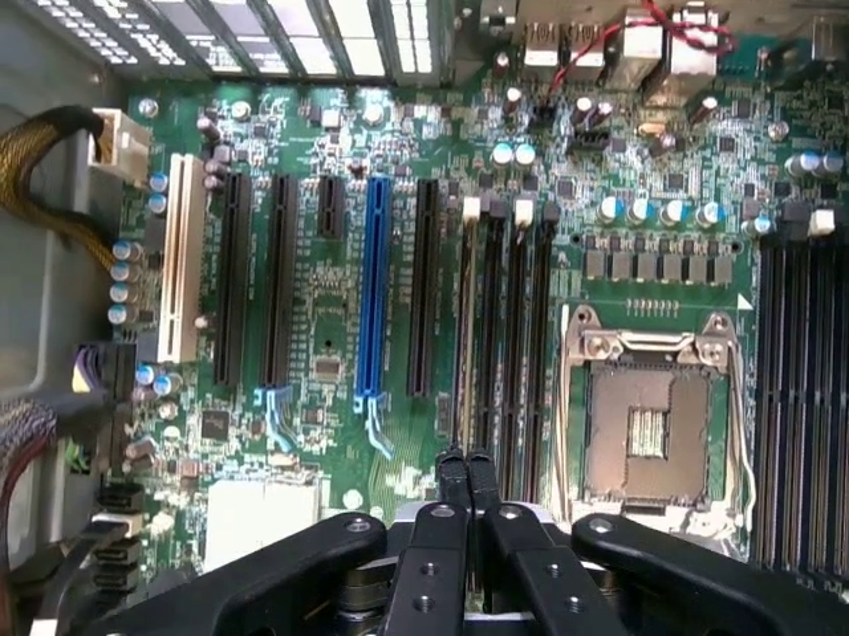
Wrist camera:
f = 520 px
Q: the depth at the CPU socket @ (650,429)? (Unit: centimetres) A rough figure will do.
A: Roughly 21 centimetres from the viewpoint.
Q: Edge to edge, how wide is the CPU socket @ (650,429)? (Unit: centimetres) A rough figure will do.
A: My estimate is 5 centimetres.
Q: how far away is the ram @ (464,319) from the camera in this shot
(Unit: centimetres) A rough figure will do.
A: The ram @ (464,319) sits about 22 centimetres away.
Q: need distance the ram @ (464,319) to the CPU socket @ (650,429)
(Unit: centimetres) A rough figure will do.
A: It's about 9 centimetres.
